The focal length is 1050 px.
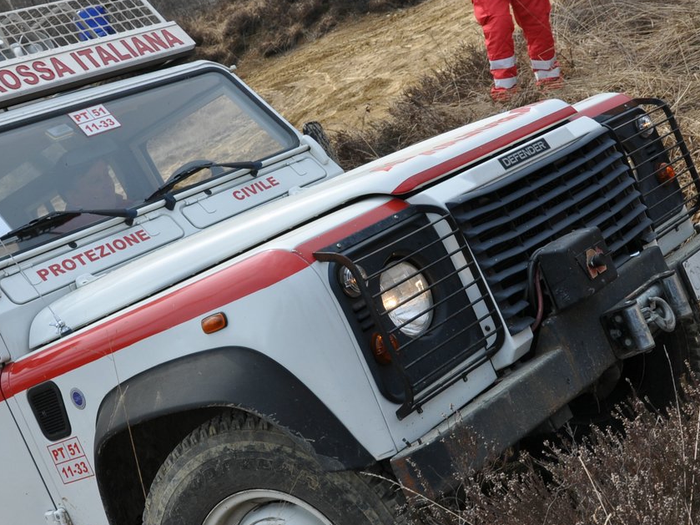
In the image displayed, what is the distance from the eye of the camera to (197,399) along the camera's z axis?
280 cm

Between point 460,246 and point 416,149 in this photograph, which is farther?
point 416,149

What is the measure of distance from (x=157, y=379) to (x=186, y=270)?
425 mm

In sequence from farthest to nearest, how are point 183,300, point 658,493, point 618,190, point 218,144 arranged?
point 218,144 → point 618,190 → point 183,300 → point 658,493

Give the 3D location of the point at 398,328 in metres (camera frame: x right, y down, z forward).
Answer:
(0.13, 0.17, 2.78)

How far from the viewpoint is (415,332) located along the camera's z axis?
9.57ft

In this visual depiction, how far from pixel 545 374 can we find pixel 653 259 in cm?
68

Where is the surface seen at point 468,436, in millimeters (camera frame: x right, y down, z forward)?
(309, 452, 2760)

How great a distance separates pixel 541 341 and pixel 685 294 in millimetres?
593

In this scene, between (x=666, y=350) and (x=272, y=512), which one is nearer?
(x=272, y=512)

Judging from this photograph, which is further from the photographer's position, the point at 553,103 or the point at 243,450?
the point at 553,103

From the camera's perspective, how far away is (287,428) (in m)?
2.71

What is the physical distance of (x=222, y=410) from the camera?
9.85 ft

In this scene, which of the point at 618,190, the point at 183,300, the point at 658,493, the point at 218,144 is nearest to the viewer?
the point at 658,493

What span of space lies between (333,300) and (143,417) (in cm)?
66

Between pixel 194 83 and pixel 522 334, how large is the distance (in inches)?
88.9

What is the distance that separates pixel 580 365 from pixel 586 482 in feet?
1.90

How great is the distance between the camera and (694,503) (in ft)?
7.94

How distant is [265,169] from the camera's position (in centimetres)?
445

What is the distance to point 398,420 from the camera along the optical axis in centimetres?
275

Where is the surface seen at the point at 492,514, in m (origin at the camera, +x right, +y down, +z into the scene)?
(0.35, 0.62, 2.60)

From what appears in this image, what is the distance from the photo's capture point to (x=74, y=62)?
452cm

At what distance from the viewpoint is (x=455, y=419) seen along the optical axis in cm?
281
